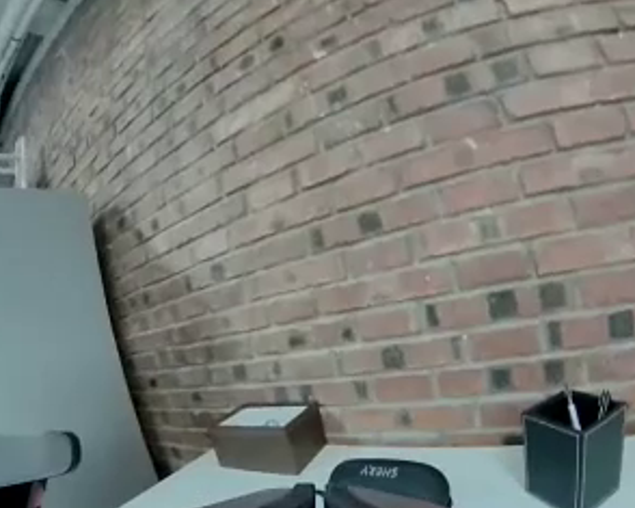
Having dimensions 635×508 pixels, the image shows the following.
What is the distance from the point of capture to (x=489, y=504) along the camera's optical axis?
0.301m

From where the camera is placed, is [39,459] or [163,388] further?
[163,388]

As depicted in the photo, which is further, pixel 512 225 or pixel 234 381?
pixel 234 381

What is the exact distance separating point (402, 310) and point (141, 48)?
1.032 m

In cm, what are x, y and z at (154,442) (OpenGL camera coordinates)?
(-54.3, -59.1, -87.8)

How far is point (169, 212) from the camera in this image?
2.622ft

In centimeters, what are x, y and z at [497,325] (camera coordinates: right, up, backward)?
(28.3, -10.2, -46.1)

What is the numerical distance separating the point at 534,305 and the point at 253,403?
0.598m

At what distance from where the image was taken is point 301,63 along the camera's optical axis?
62.3 centimetres

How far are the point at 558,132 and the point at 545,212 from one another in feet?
0.408

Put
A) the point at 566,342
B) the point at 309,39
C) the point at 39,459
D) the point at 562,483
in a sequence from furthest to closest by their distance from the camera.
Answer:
the point at 309,39, the point at 566,342, the point at 562,483, the point at 39,459

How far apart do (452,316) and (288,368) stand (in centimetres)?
34.2

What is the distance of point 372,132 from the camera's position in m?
0.560

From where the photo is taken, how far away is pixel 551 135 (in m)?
0.431

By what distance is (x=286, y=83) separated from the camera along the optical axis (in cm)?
63.9

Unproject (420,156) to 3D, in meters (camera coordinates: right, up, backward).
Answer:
(0.164, 0.161, -0.522)

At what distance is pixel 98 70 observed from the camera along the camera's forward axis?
0.991 metres

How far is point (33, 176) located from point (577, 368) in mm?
2038

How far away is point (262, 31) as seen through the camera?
0.667 m

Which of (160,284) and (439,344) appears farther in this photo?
(160,284)

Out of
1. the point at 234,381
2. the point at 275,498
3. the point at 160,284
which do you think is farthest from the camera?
the point at 160,284

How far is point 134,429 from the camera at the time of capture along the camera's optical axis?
0.774m

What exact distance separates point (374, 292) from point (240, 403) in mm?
421
